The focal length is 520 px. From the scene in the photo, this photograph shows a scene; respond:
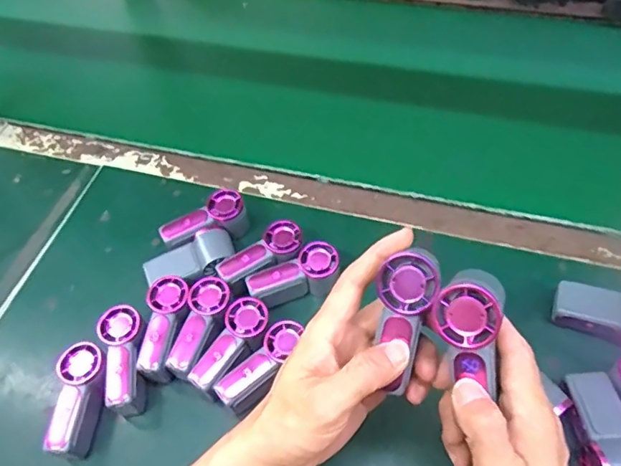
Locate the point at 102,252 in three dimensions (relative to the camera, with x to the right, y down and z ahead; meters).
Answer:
(-0.234, 0.022, 0.585)

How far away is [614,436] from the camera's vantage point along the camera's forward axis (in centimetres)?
41.2

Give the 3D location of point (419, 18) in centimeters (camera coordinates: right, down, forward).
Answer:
(17.9, -35.5, 86.1)

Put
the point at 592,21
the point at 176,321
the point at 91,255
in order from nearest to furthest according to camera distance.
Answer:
the point at 176,321 < the point at 91,255 < the point at 592,21

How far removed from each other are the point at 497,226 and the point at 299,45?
1.730 feet

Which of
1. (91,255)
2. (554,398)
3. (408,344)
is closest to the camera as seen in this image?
(408,344)

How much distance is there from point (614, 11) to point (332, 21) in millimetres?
433

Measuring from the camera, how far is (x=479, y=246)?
1.827 feet

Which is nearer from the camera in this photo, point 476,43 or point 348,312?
point 348,312

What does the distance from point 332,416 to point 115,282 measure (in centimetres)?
36.4

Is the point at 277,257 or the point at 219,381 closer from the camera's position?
the point at 219,381

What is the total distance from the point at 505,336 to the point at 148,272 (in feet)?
1.17

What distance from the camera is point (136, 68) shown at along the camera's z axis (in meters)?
0.83

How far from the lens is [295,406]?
12.59 inches

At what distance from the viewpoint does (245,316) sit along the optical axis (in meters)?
0.48

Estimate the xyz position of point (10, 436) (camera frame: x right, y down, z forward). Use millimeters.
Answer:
(-286, 194, 497)

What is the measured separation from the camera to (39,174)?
0.67m

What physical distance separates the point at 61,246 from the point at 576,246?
0.57 m

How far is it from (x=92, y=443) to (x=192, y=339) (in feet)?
0.41

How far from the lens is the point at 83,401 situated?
457mm

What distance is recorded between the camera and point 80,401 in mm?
457

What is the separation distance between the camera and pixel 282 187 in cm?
62.4
